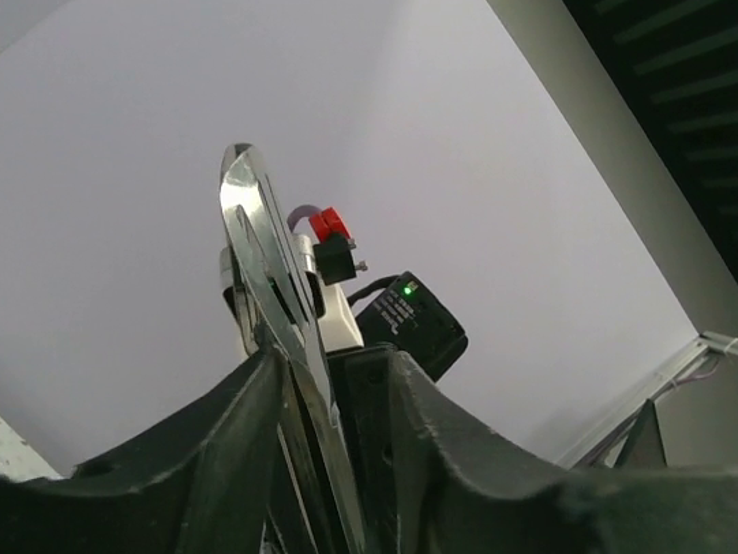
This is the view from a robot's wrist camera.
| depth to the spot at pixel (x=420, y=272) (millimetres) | 858 |
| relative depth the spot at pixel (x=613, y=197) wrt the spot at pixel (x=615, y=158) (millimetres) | -1627 |
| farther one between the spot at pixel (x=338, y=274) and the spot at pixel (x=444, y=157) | spot at pixel (x=444, y=157) |
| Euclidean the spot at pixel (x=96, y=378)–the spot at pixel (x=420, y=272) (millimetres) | 517 |
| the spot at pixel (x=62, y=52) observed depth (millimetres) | 718 |
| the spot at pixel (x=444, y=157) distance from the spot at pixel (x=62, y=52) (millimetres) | 570 |
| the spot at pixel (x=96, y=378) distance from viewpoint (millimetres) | 776 |
